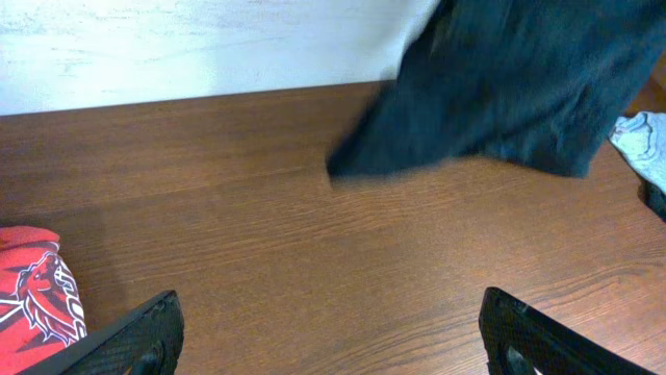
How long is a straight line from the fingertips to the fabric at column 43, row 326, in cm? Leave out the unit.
31.2
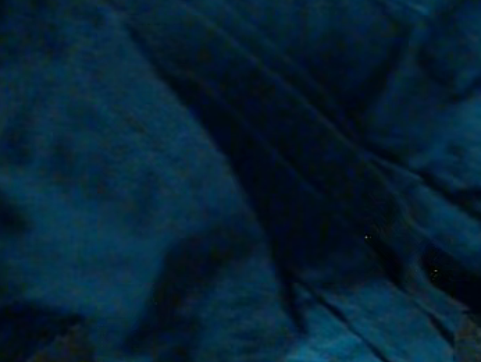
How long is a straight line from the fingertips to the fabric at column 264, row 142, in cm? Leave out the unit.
5.2
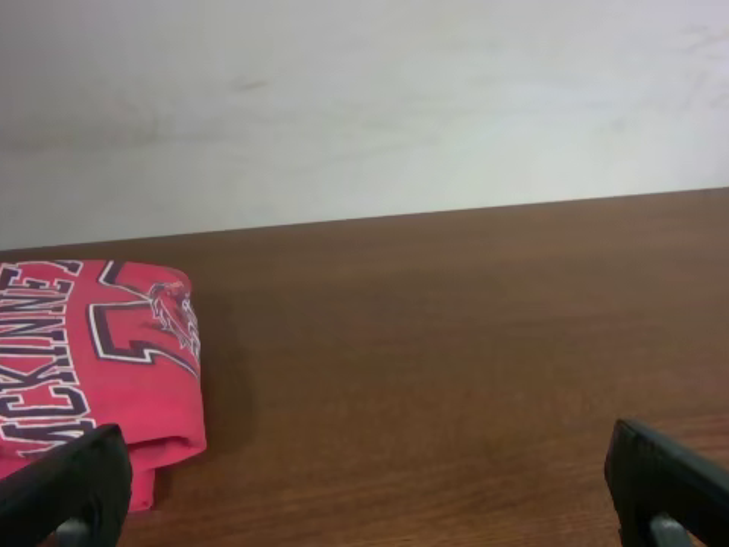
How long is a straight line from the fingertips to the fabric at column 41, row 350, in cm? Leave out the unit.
26.7
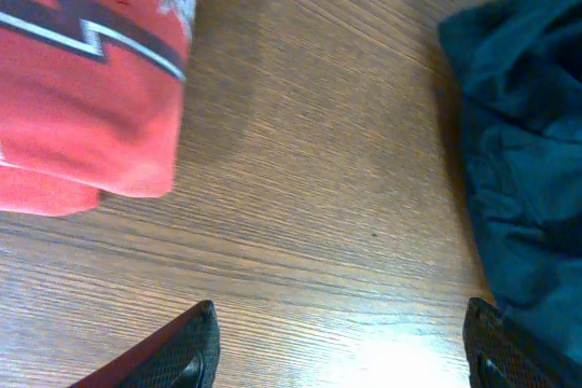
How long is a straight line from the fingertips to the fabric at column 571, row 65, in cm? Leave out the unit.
19.7
